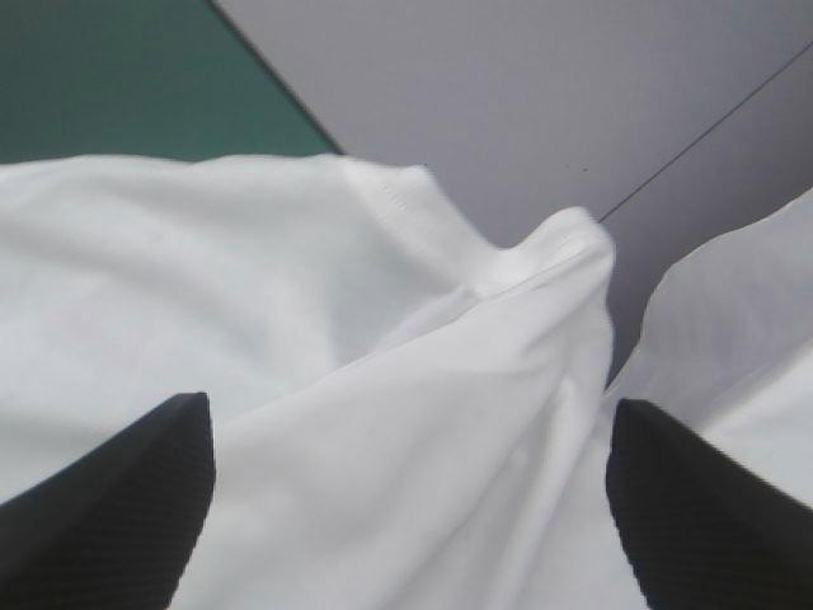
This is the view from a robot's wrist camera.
how far left-right is the T-shirt at <380, 380> relative to the hand
Answer: left: 0.012 meters
Tool tip moves 0.2 meters along its heading. Still short of the T-shirt at <380, 380> afterwards?
(A) No
(B) Yes
Answer: A
